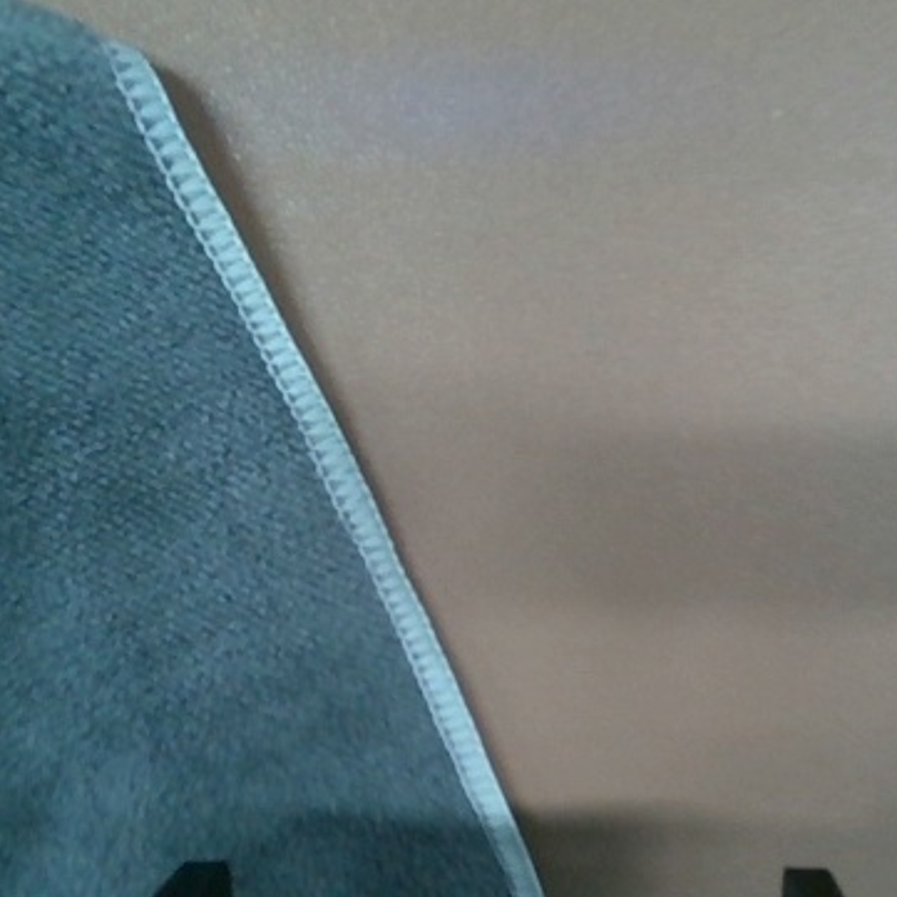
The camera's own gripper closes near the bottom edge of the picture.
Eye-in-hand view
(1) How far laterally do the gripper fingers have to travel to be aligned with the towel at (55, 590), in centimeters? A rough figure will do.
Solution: Roughly 8 centimetres left for the towel at (55, 590).
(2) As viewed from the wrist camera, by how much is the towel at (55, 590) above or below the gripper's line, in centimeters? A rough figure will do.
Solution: It's 5 centimetres up.
